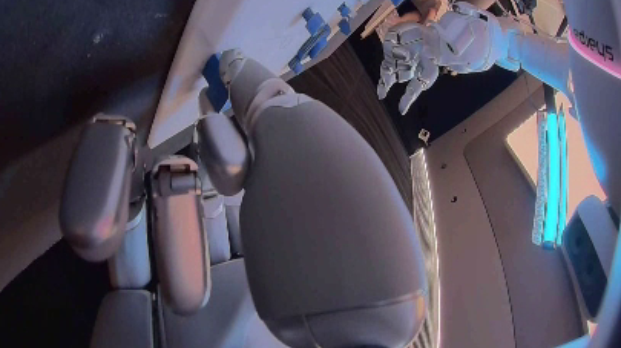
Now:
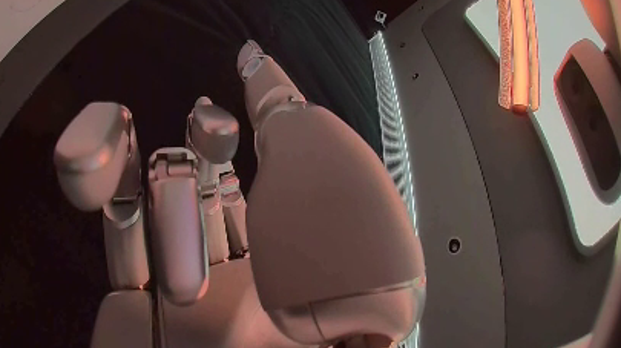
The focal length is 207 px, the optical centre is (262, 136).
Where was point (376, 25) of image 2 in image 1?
[419, 142]
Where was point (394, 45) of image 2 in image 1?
[436, 165]
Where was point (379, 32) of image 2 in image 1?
[421, 150]
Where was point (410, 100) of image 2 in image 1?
[446, 223]
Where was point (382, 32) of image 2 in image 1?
[424, 150]
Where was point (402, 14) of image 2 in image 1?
[445, 134]
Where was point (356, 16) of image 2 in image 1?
[402, 131]
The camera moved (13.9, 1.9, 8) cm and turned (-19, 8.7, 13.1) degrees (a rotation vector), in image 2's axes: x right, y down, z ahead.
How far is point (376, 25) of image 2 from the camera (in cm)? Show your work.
Same point in image 1: (419, 142)
Lens distortion: too large to triangulate
Depth ≈ 268.5 cm
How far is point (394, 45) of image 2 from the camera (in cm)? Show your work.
Same point in image 1: (436, 165)
Lens distortion: too large to triangulate
Depth ≈ 236.9 cm
